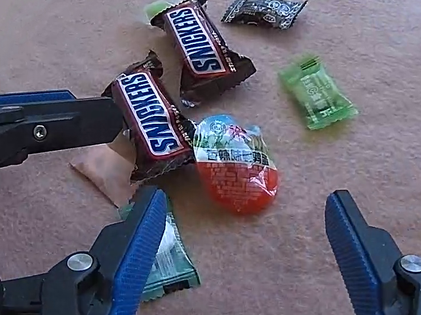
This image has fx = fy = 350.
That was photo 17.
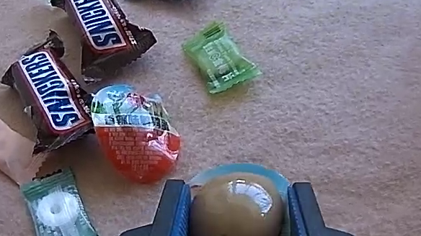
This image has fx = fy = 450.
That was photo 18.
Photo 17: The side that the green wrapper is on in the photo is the right.
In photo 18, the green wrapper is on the left.
